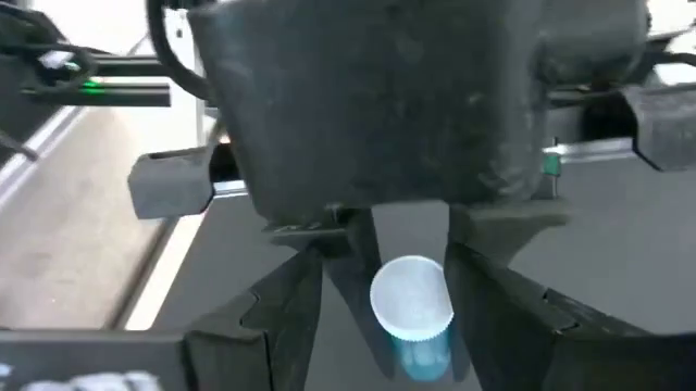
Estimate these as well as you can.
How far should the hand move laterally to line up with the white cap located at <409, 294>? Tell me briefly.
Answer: It comes to 0.7 cm right.
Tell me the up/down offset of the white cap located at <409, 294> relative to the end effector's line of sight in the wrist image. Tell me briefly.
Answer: 0.7 cm down relative to the gripper axis.
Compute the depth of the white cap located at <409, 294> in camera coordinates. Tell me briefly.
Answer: It's about 10.3 cm away.
